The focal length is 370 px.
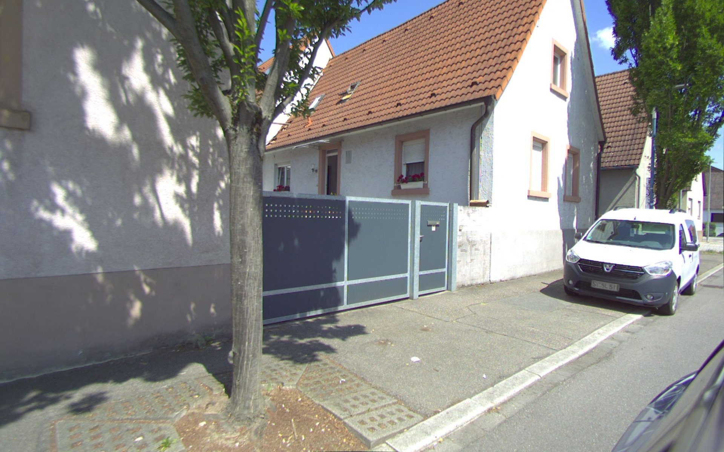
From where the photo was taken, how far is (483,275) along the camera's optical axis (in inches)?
319

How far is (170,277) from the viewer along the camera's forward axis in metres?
3.96

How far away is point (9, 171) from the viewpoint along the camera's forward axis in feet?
10.2

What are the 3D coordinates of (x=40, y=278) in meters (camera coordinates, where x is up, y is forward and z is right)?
(-0.47, 3.24, -2.74)

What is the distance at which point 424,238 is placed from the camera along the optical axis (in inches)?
272

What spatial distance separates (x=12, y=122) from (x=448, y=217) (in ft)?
21.2

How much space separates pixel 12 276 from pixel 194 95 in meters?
2.34

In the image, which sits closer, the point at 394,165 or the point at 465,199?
the point at 465,199

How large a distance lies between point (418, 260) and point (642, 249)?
12.8ft

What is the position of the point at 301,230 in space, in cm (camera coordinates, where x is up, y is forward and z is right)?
(-12, 515, -77)

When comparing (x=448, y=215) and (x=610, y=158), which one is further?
(x=610, y=158)

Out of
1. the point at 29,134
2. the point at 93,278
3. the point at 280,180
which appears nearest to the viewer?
the point at 29,134

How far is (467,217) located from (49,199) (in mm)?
6640

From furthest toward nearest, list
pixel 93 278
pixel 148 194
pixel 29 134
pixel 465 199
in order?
pixel 465 199 → pixel 148 194 → pixel 93 278 → pixel 29 134

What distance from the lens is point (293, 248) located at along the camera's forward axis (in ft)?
16.6

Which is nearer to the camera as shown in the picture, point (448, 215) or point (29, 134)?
point (29, 134)

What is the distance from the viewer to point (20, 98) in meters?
3.13

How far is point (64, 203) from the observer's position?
132 inches

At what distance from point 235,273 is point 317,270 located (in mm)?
1311

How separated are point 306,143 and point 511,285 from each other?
7.56 metres

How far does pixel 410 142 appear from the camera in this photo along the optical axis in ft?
33.8

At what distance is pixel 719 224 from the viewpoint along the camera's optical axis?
4232 cm

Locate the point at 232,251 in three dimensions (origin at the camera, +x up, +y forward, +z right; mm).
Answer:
(-342, 4424, -1473)
